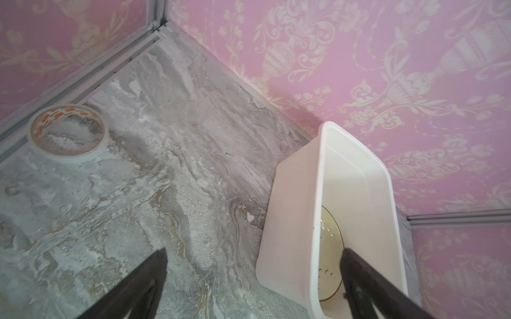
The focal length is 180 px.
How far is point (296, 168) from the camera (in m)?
0.391
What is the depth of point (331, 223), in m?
0.427
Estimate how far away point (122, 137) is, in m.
0.330
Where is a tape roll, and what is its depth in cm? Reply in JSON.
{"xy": [68, 130], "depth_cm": 29.4}
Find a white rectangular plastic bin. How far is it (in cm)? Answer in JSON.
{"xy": [334, 174], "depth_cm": 49.5}
